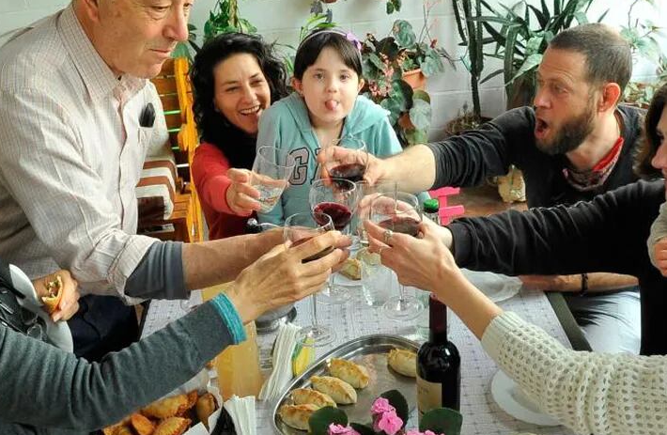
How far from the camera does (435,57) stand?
4065mm

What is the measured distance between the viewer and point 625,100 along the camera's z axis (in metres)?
3.92

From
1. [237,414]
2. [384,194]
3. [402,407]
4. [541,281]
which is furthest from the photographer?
[541,281]

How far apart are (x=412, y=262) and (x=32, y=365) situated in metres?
0.71

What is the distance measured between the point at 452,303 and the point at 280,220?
123 cm

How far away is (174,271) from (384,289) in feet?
1.71

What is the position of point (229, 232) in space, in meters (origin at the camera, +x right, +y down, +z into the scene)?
(-0.37, 0.05, 2.40)

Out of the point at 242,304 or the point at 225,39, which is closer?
the point at 242,304

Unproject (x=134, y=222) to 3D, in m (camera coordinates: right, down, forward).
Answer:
(-0.61, 0.01, 2.08)

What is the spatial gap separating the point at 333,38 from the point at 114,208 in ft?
3.22

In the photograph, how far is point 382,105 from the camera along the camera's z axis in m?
3.95

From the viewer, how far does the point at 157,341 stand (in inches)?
46.9

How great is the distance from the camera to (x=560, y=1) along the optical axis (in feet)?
12.5

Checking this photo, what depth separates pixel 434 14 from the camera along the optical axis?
13.5 feet

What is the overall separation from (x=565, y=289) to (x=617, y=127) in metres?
0.57

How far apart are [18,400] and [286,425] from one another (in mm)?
466

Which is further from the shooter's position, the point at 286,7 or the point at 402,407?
the point at 286,7

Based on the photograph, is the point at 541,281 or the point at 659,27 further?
the point at 659,27

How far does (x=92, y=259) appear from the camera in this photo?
1641mm

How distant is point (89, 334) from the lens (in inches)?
74.9

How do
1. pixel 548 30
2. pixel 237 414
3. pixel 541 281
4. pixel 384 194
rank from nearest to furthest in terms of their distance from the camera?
pixel 237 414 < pixel 384 194 < pixel 541 281 < pixel 548 30

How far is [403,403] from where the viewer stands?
1.01 meters

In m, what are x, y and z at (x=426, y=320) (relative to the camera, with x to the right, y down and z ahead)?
(0.22, 0.25, 1.59)
